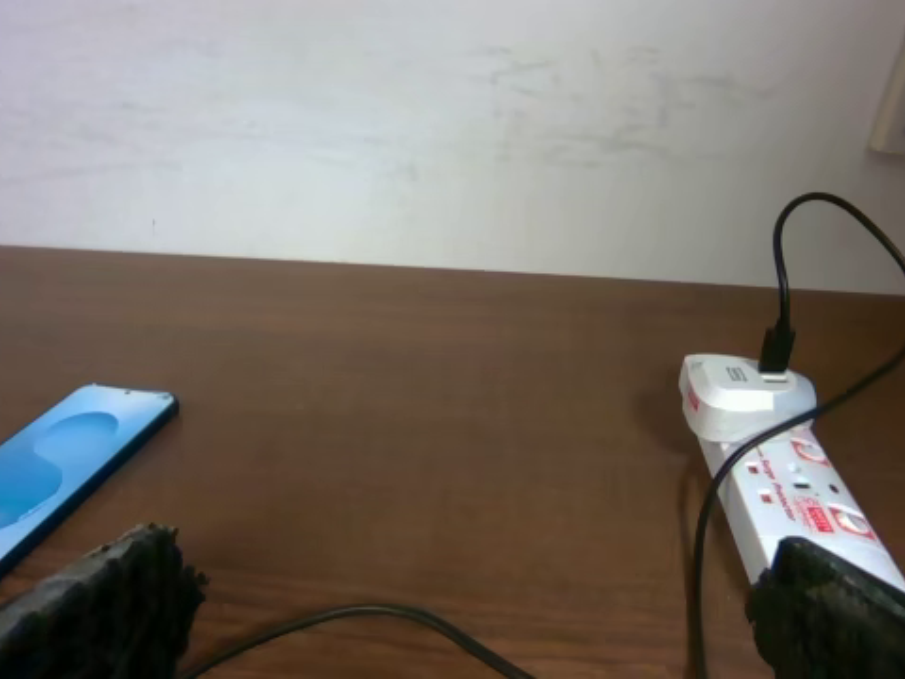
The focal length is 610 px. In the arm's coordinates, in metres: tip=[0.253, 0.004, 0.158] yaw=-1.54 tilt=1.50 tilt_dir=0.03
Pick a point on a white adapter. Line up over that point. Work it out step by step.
White adapter: pixel (749, 389)
Going straight down, the gripper lands: below the image
Error right in the image ~ 0.155 m
Error up in the image ~ 0.223 m
Image right, in the arm's axes = (cos(yaw), sin(yaw)) = (cos(-1.54), sin(-1.54)) = (0.031, -1.000)
Image up, in the arm's axes = (-sin(yaw), cos(yaw)) = (1.000, 0.031)
Move = error right * image right + error up * image up = 0.155 * (0.031, -1.000) + 0.223 * (1.000, 0.031) = (0.228, -0.148) m
Target = tip + move = (0.253, 0.004) + (0.228, -0.148) = (0.481, -0.144) m
Length of the move = sqrt(0.228**2 + (-0.148)**2) = 0.272 m
Already lined up (within 0.02 m)? 0.272 >= 0.02, so no
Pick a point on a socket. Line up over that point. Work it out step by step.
Socket: pixel (806, 510)
Going straight down, the gripper lands: below the image
Error right in the image ~ 0.168 m
Error up in the image ~ 0.162 m
Image right, in the arm's axes = (cos(yaw), sin(yaw)) = (cos(-1.54), sin(-1.54)) = (0.031, -1.000)
Image up, in the arm's axes = (-sin(yaw), cos(yaw)) = (1.000, 0.031)
Move = error right * image right + error up * image up = 0.168 * (0.031, -1.000) + 0.162 * (1.000, 0.031) = (0.167, -0.163) m
Target = tip + move = (0.253, 0.004) + (0.167, -0.163) = (0.420, -0.159) m
Length of the move = sqrt(0.167**2 + (-0.163)**2) = 0.233 m
Already lined up (within 0.02 m)? 0.233 >= 0.02, so no
